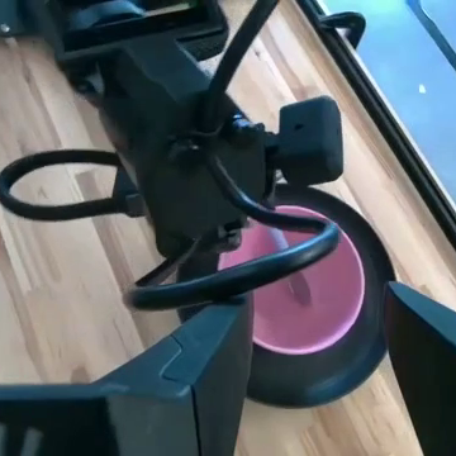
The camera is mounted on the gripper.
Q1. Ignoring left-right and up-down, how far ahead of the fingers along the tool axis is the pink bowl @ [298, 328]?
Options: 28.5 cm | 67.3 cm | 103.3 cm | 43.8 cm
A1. 28.5 cm

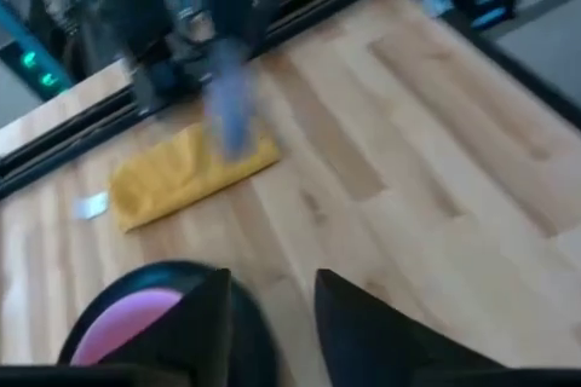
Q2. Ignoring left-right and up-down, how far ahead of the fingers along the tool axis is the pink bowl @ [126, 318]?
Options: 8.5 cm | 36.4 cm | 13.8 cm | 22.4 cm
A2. 22.4 cm

